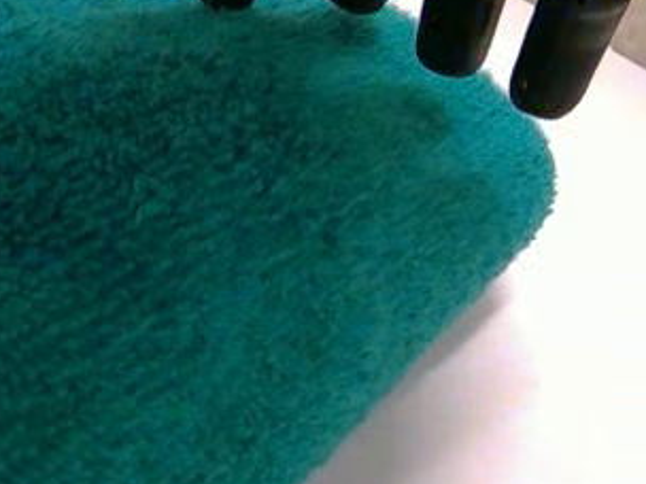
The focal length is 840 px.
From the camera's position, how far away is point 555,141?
389 millimetres

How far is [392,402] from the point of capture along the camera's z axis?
18.5 centimetres

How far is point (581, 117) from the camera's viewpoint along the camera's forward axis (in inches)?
17.50

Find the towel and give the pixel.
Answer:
(15, 351)

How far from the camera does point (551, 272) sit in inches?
10.70

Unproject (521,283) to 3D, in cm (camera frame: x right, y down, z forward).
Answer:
(5.7, 1.3, 25.8)

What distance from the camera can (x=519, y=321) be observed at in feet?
0.779

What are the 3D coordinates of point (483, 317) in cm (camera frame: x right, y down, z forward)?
(4.2, 2.0, 23.1)

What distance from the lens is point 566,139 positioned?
0.399 metres

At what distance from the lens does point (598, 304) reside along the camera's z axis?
0.875 feet

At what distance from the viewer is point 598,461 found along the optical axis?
198mm
